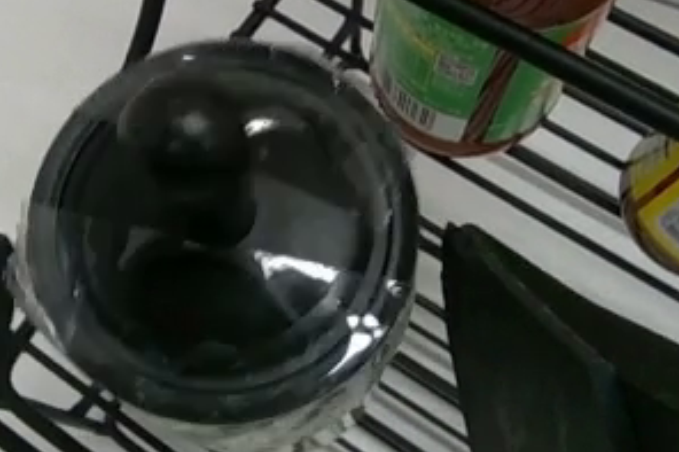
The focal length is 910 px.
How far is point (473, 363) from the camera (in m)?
0.130
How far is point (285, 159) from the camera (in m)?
0.137
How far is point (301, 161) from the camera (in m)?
0.137
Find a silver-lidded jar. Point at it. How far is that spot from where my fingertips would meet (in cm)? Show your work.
Where the fingertips would meet: at (227, 248), depth ≈ 14.9 cm
Silver-lidded jar: at (216, 260), depth ≈ 13.6 cm
Forward = object depth - fingertip depth = 13.6 - 14.9 = -1.3 cm
Right of the fingertips ≈ -0.1 cm
Down from the fingertips ≈ 0.0 cm
Straight-line distance = sqrt(forward^2 + right^2 + down^2) = sqrt((-1.3)^2 + (-0.1)^2 + 0.0^2) = 1.3 cm
